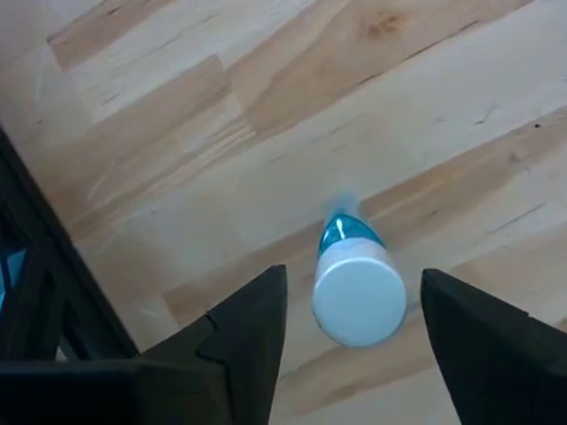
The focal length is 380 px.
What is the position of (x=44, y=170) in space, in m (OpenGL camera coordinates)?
(-0.117, 0.021, -0.199)

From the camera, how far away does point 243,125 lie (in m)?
0.18

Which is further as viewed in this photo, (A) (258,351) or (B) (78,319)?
(B) (78,319)

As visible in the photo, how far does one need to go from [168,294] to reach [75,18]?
0.14 m

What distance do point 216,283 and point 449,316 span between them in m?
0.14

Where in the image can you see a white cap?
(357, 289)

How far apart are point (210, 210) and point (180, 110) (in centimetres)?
4.9

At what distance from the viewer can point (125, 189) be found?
197 millimetres

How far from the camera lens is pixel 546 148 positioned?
6.38 inches

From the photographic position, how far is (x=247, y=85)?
0.579 feet

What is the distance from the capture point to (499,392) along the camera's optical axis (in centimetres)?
6.5

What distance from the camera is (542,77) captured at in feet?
0.51

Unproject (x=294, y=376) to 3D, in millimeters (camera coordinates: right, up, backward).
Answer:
(6, -89, -207)

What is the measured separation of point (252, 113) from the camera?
179mm

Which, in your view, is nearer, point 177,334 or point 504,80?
point 177,334

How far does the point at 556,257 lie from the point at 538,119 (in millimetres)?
68

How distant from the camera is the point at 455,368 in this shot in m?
0.08

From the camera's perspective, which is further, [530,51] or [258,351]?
[530,51]
